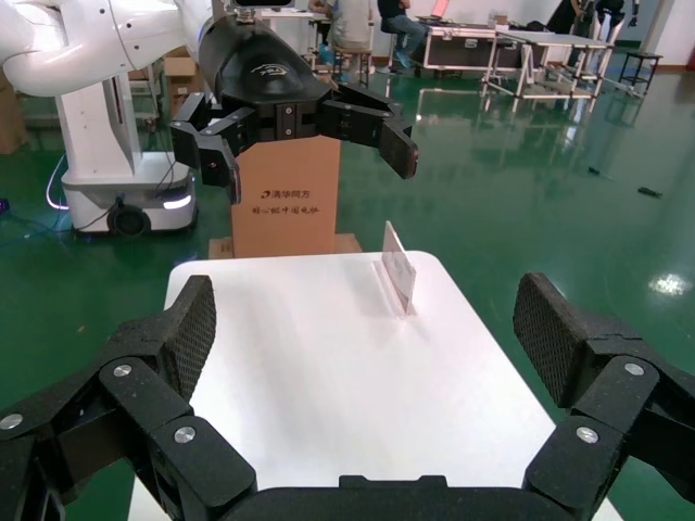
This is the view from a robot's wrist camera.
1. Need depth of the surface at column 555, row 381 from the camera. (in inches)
It's 5 inches away.
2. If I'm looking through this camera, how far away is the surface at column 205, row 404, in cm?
Roughly 66 centimetres from the viewpoint.
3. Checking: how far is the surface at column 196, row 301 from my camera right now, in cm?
13 centimetres or so.
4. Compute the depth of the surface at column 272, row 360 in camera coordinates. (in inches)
Roughly 29 inches from the viewpoint.
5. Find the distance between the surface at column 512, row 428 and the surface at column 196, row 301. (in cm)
I'd say 61 centimetres.
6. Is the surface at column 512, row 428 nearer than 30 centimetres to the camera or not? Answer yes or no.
no
